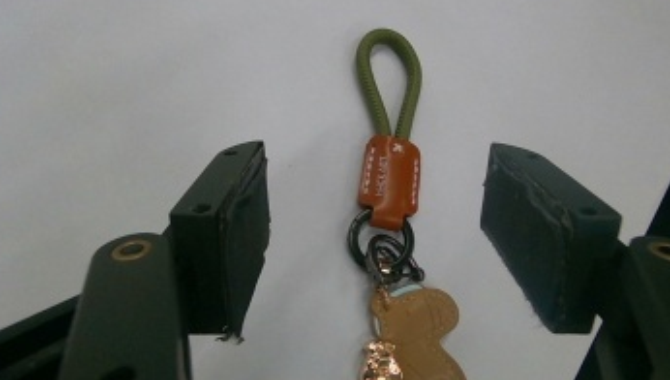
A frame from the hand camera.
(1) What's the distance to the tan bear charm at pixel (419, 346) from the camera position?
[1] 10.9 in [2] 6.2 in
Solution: 2
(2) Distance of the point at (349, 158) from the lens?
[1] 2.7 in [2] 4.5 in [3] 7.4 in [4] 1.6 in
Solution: 3
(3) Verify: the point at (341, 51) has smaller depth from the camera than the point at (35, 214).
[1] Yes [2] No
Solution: 2
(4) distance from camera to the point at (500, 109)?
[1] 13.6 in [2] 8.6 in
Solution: 2
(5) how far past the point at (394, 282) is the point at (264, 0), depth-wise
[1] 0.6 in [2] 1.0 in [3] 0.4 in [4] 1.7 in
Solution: 4
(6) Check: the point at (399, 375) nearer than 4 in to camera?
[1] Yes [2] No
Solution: 2
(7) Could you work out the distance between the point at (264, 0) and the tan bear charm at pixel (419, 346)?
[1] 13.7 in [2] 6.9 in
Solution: 2
